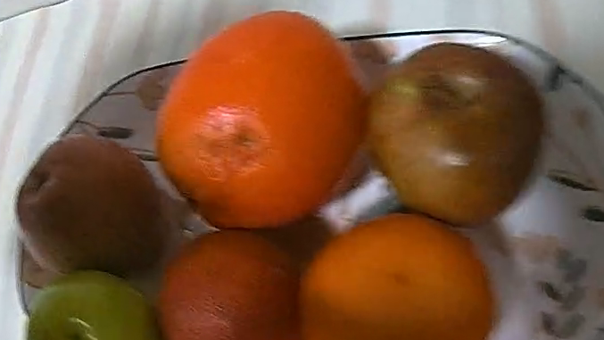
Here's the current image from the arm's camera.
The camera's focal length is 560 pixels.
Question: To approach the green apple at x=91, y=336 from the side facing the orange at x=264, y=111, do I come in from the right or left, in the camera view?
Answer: right

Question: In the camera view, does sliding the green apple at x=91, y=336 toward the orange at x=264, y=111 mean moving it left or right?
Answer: right

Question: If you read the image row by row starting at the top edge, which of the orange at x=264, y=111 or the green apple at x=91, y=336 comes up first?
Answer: the orange

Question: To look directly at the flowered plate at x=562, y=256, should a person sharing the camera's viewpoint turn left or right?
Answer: right

